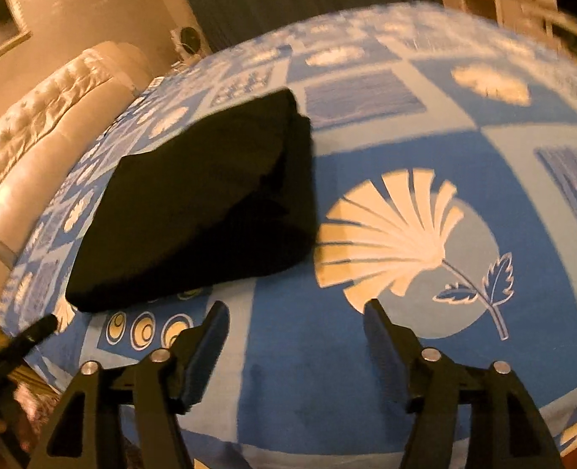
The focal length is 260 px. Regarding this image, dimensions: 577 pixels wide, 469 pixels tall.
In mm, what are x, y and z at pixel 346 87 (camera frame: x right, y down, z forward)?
(82, -211, 322)

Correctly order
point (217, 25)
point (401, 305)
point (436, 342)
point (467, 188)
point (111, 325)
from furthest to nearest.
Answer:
1. point (217, 25)
2. point (111, 325)
3. point (467, 188)
4. point (401, 305)
5. point (436, 342)

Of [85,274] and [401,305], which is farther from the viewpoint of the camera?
[85,274]

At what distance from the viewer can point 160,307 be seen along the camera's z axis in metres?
0.202

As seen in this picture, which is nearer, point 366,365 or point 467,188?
point 366,365

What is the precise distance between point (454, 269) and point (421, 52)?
43.6cm

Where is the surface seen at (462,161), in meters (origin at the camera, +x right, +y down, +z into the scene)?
(0.146, -0.062, 0.177)

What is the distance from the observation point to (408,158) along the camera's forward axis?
0.656 ft

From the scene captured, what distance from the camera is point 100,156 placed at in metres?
0.751

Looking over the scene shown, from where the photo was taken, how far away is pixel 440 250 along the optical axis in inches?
5.77

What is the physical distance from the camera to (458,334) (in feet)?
0.371

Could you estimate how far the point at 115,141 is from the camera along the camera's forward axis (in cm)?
77.7

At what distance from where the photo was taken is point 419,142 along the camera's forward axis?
20.7 cm

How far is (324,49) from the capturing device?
0.503 m

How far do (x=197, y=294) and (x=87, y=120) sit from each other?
56.62 inches

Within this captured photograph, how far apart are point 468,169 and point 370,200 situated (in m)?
0.091

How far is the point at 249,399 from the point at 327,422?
0.163 ft

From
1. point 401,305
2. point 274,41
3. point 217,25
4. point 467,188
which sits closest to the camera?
point 401,305

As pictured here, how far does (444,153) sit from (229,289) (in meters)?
0.212

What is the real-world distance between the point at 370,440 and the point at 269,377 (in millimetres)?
70

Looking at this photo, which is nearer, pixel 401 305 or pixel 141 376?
pixel 141 376

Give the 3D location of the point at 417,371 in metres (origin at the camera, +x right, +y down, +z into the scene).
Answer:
(0.041, 0.044, 0.067)

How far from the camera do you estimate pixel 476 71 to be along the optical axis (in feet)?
0.833
